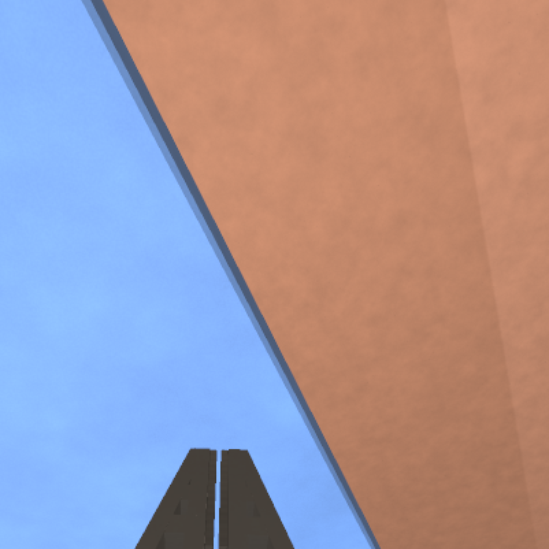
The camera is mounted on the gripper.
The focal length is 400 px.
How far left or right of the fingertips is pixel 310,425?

1.6 in to the right

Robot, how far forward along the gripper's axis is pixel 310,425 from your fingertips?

3.1 in

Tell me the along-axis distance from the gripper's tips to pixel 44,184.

2.6 in

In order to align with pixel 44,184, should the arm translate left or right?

Left

